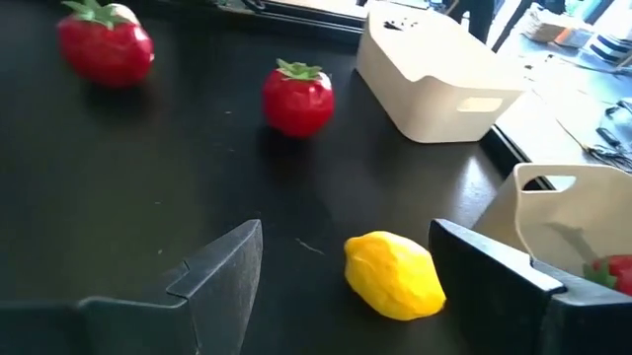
Q: At what distance from the camera does the yellow lemon at (x=393, y=275) appear?
A: Around 19.2cm
Q: is the point at (x=173, y=146) nearer to camera compared to the point at (x=368, y=33)
Return a boolean.
A: True
Q: Give the depth of the point at (x=115, y=219) relative to the camera.
A: Around 21.6cm
Q: Can you tell how far the point at (x=41, y=52) is from the camera?
A: Around 31.4cm
